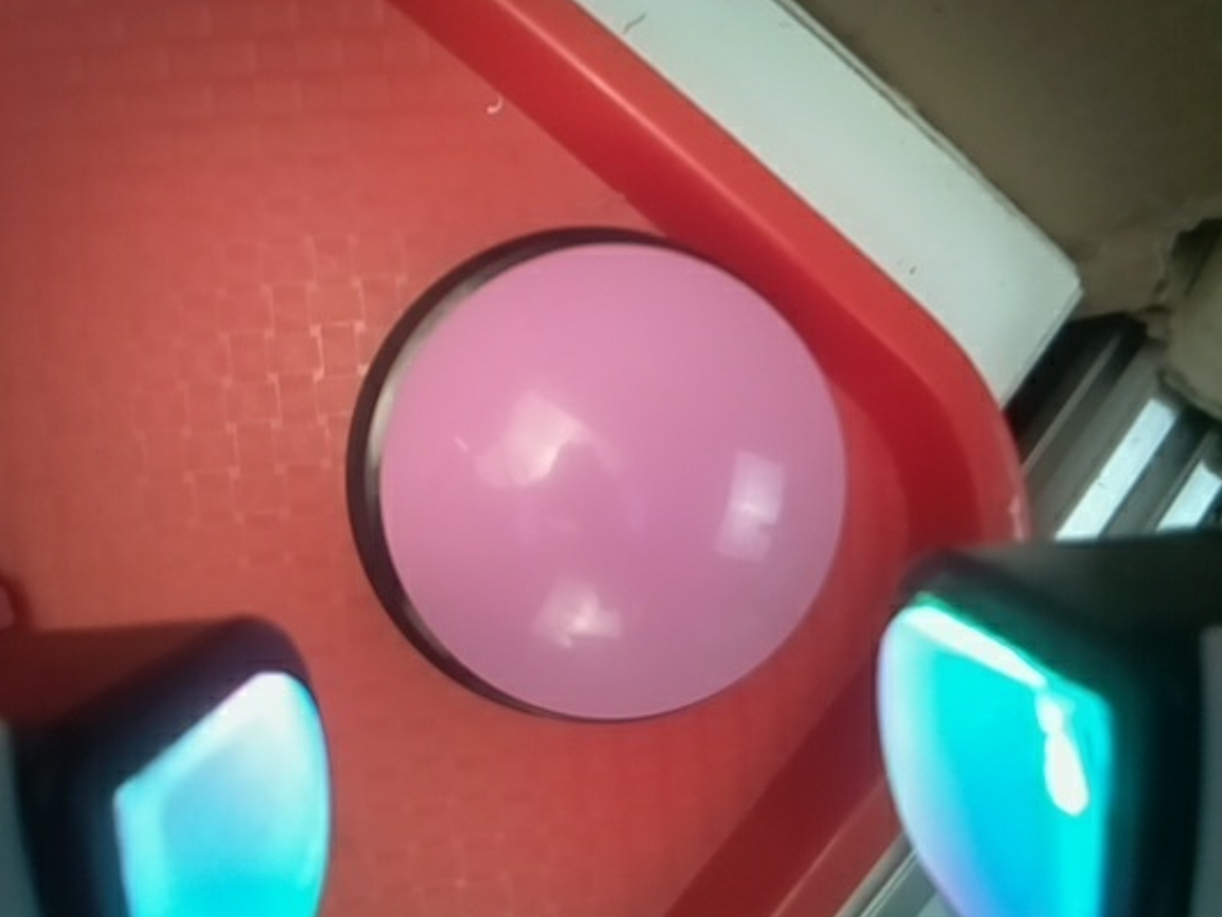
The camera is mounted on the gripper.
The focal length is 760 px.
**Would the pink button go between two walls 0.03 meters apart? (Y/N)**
N

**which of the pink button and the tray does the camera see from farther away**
tray

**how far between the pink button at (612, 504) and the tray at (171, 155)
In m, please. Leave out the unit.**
0.107

